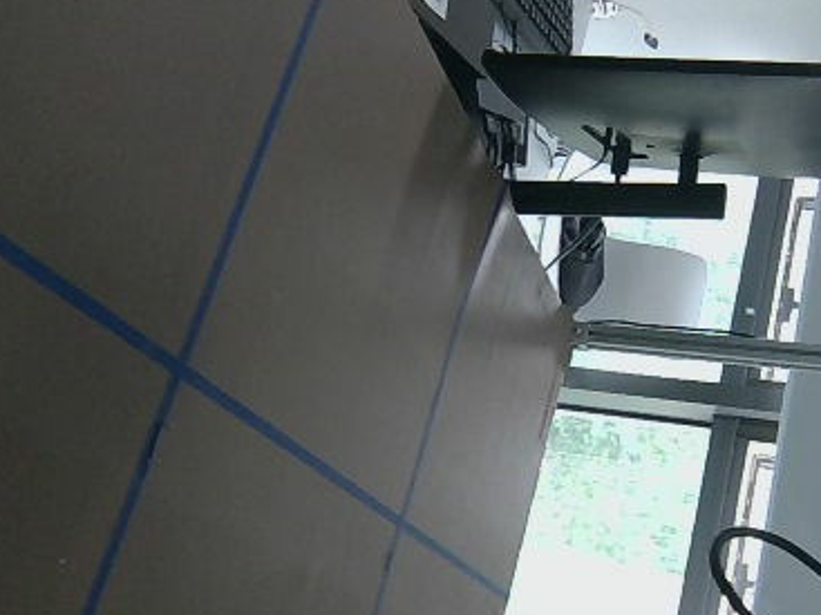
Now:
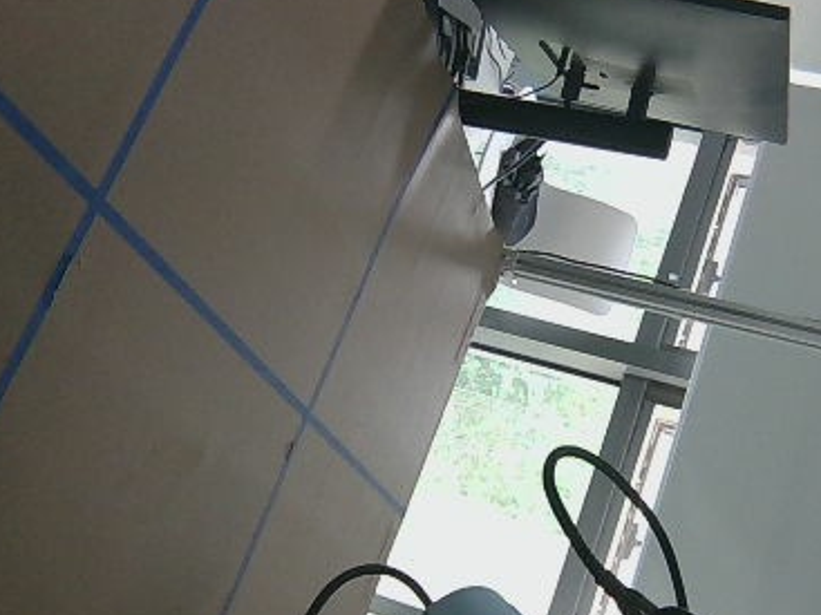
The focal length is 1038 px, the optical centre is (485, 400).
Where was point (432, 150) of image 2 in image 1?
[492, 245]
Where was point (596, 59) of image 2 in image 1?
[640, 133]
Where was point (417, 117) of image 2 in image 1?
[473, 218]
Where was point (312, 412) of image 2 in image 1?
[405, 519]
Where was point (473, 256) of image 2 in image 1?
[544, 335]
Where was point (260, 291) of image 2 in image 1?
[342, 415]
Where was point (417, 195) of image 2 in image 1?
[482, 291]
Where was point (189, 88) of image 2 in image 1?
[252, 244]
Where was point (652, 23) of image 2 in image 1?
[691, 96]
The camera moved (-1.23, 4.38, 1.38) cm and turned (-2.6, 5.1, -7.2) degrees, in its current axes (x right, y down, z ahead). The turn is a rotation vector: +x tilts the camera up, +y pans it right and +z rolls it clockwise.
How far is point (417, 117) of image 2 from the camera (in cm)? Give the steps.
In image 1: (473, 218)
Lens distortion: small
Corrected for the turn = (473, 218) rotated by (2.6, -5.1, 7.2) degrees = (406, 162)
Shift in y = 162 − 117 = 45 px
Pixels from centre = 162 − 400 = -238 px
Depth = (focal length × move down − pixels from centre × move ahead) ÷ shift = (1038 × 4.38 − (-238) × 1.38) ÷ 45 = (4546.44 − (-328.44)) ÷ 45 = 4874.88 ÷ 45 = 108.3 cm
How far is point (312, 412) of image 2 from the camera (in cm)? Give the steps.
In image 1: (405, 519)
Lens distortion: small
Corrected for the turn = (405, 519) rotated by (2.6, -5.1, 7.2) degrees = (300, 456)
Shift in y = 456 − 412 = 44 px
Pixels from centre = 456 − 400 = 56 px
Depth = (focal length × move down − pixels from centre × move ahead) ÷ shift = (1038 × 4.38 − 56 × 1.38) ÷ 44 = (4546.44 − 77.28) ÷ 44 = 4469.16 ÷ 44 = 101.6 cm
